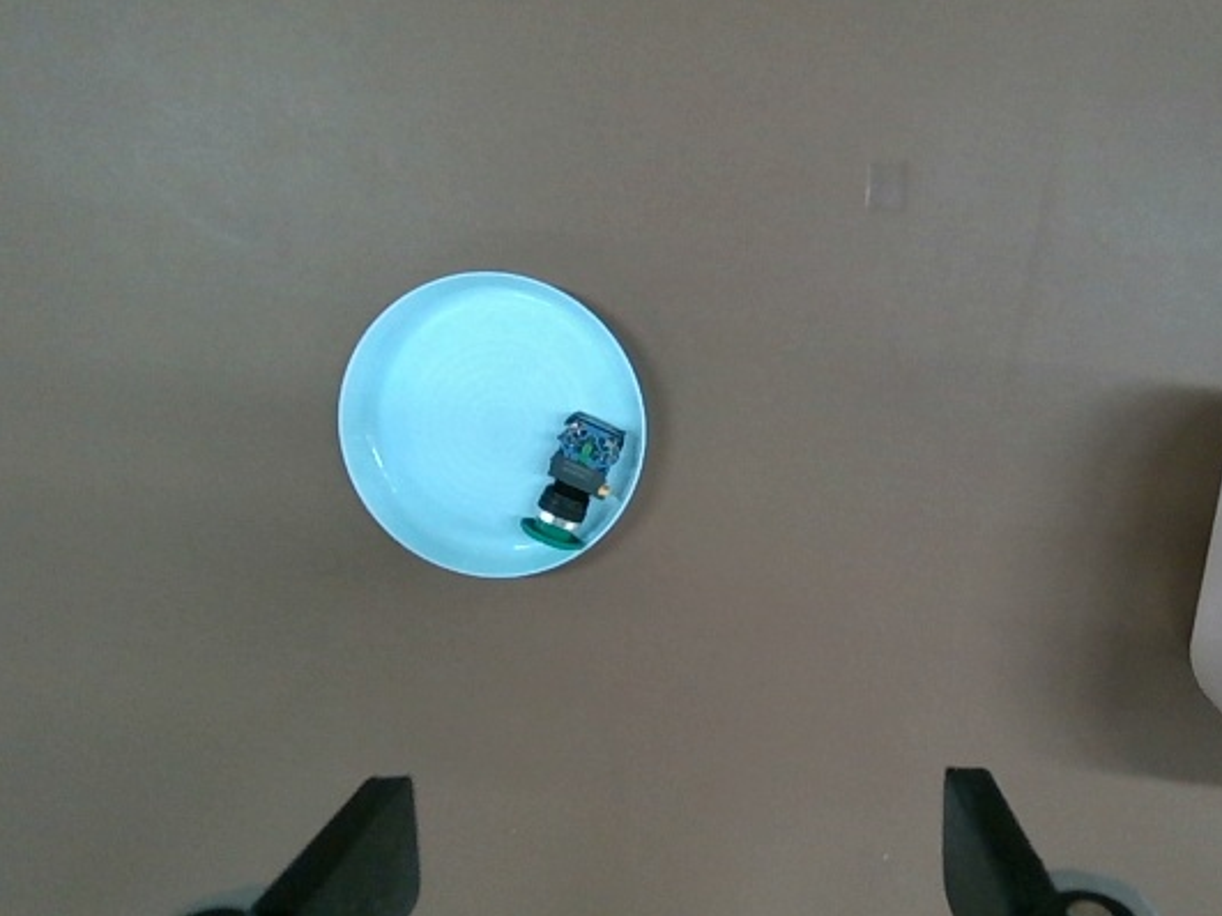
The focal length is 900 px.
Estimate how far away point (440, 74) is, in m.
0.52
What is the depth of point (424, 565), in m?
0.56
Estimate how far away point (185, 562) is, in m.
0.56
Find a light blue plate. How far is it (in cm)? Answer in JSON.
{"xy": [461, 417], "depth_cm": 54.4}
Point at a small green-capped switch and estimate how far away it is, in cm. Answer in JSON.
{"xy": [578, 491], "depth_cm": 52.9}
